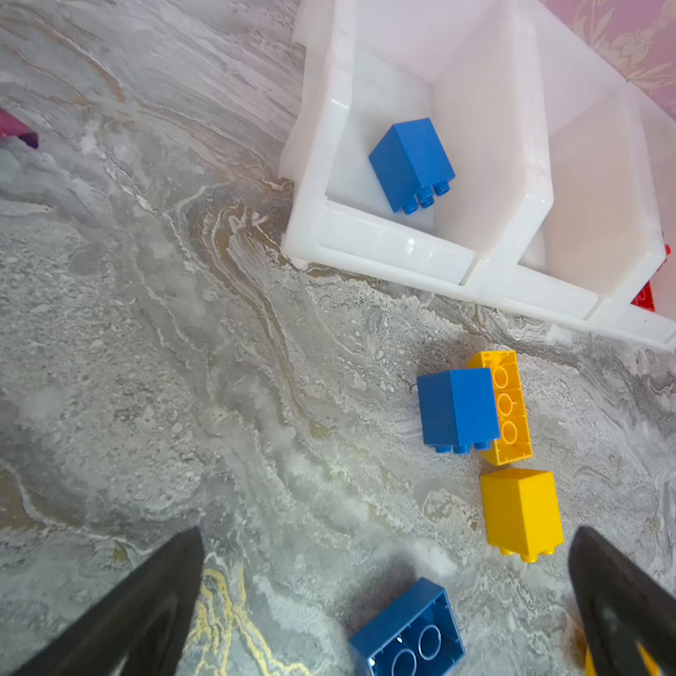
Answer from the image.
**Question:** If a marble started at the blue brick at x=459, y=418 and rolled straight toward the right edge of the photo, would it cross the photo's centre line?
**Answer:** no

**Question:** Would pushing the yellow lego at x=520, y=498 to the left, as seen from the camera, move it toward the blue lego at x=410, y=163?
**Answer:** yes

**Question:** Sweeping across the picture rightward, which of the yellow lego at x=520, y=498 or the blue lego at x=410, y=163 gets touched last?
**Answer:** the yellow lego

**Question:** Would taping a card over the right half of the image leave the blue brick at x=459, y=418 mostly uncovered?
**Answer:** no

